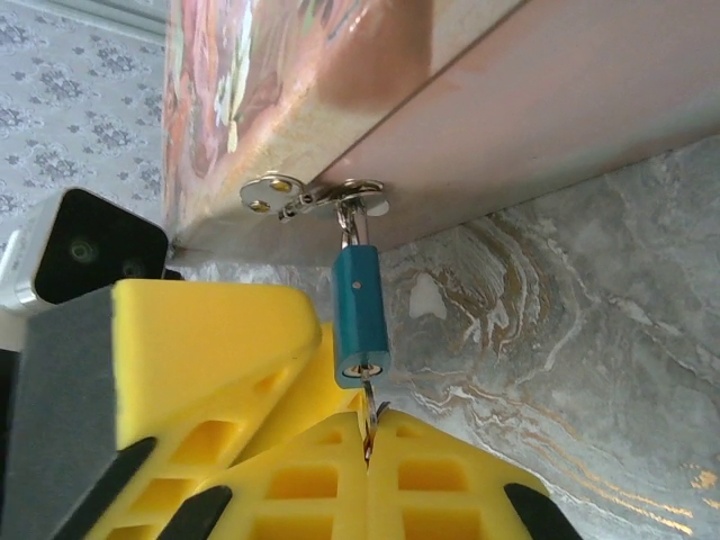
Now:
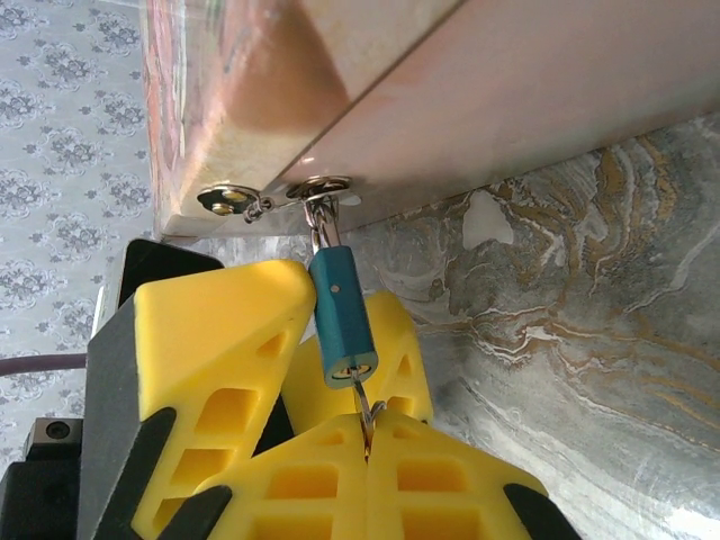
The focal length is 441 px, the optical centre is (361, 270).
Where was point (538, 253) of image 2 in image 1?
[462, 330]
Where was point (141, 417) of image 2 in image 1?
moved
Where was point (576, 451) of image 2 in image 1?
hidden
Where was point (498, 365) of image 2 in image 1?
[428, 413]
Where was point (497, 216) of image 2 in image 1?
[436, 296]
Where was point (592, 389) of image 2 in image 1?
[492, 439]
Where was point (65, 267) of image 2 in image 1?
hidden
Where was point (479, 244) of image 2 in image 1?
[421, 315]
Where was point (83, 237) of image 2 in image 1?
hidden
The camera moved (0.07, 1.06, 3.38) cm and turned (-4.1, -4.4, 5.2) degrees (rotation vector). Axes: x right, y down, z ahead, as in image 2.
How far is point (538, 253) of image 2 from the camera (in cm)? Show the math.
Match in image 1: (462, 330)
Lens distortion: small
Corrected for the turn = (462, 330) rotated by (4.1, 4.4, -5.2) degrees = (501, 288)
Shift in x = 501 - 538 = -37 px
Pixels from centre = 501 - 361 = 140 px
Depth = (focal length · move right - pixels from centre · move ahead) / shift = (441 · 0.07 - 140 · 3.38) / (-37) = (30.87 - 473.2) / (-37) = -442.33 / (-37) = 12.0 cm
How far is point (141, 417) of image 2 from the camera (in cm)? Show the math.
Match in image 1: it moved, so can't triangulate
Estimated depth ≈ 7.9 cm
